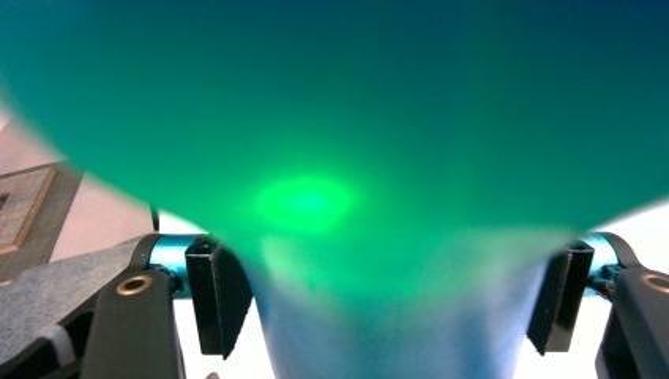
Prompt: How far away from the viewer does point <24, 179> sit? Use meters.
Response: Point <24, 179> lies at roughly 1.326m from the camera.

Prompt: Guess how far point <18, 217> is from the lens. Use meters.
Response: The camera is separated from point <18, 217> by 1.164m.

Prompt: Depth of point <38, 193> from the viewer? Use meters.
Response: The estimated depth of point <38, 193> from the camera is 1.250m.

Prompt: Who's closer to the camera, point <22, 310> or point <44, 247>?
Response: Between point <22, 310> and point <44, 247>, the one that comes first in depth is point <22, 310>.

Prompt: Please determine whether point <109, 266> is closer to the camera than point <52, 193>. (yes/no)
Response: Yes.

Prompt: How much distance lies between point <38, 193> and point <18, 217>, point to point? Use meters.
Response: The vector from point <38, 193> to point <18, 217> has a length of 0.117m.

